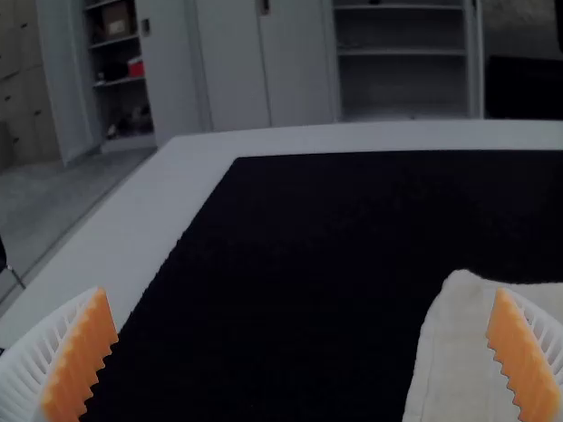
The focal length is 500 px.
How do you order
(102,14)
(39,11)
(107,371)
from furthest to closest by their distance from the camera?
(102,14) → (39,11) → (107,371)

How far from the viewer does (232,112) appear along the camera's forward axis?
3.637 m

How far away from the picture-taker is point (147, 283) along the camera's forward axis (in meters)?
0.543

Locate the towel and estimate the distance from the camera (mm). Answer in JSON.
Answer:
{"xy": [458, 355], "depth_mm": 375}

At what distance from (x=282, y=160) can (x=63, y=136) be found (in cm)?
318.9

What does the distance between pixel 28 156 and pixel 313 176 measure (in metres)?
3.897

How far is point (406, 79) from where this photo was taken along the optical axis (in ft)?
11.720

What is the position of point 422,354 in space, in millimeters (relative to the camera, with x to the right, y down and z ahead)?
(115, 118, 384)

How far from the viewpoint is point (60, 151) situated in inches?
139.48

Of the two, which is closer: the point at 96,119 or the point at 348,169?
the point at 348,169

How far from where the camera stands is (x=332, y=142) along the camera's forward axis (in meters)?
0.962

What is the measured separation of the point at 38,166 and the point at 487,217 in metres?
4.145

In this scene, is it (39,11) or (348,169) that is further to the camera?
(39,11)

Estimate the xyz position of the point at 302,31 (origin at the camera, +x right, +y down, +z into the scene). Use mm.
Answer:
(133, -1247, 3260)

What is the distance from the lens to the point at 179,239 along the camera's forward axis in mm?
632

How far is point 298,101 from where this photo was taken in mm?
3497

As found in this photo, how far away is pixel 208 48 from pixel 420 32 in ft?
5.151

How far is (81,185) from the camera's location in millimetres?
3262
